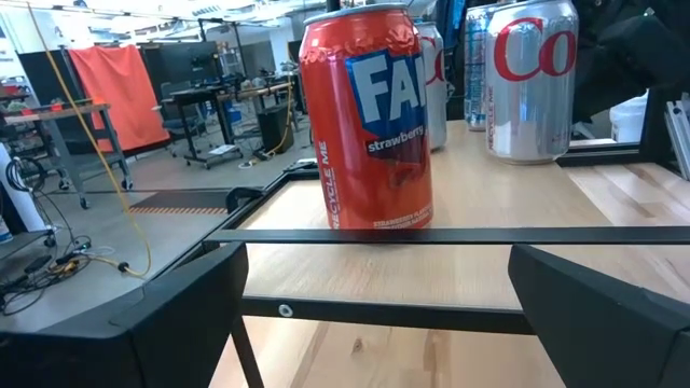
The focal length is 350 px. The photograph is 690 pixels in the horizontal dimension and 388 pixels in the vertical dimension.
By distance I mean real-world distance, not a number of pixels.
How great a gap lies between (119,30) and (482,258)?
6.40m

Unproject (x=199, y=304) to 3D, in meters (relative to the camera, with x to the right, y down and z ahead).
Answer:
(-0.033, 0.024, 0.078)

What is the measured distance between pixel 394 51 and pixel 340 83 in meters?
0.03

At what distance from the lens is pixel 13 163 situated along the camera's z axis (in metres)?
2.90

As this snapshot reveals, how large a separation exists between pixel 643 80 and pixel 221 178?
13.584ft

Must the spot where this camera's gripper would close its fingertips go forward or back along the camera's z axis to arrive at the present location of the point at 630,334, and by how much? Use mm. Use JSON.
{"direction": "back", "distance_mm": 42}

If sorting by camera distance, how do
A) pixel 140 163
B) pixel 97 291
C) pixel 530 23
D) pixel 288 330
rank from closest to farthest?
pixel 530 23, pixel 288 330, pixel 97 291, pixel 140 163

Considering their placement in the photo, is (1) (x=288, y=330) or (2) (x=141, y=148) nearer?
(1) (x=288, y=330)

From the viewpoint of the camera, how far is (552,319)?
8.8cm

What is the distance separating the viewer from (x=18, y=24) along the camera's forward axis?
397.5 cm

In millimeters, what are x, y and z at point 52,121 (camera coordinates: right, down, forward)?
(-3051, -785, 3561)

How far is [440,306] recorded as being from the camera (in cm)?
13.2

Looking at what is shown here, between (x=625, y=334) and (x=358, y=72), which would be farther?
(x=358, y=72)

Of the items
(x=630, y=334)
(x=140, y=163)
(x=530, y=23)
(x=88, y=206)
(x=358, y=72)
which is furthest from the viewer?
(x=140, y=163)

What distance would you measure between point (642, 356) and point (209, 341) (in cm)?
9.0

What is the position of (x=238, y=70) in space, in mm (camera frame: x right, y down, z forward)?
(-1636, -1900, 5213)

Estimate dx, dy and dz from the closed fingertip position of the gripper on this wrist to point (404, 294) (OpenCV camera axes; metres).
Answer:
(0.013, 0.021, 0.033)

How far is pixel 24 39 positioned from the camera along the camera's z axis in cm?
400.1

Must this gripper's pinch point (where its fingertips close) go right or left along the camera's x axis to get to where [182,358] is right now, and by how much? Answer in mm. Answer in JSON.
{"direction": "left", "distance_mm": 45}

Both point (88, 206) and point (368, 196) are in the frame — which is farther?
point (88, 206)

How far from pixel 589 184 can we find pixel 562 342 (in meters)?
0.64

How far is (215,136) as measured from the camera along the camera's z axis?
5.46m

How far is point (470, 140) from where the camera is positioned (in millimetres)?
373

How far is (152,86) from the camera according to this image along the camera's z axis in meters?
5.27

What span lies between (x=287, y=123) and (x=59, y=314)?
3.49 meters

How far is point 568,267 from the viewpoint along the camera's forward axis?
8.7 cm

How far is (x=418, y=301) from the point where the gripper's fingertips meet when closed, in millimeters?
39
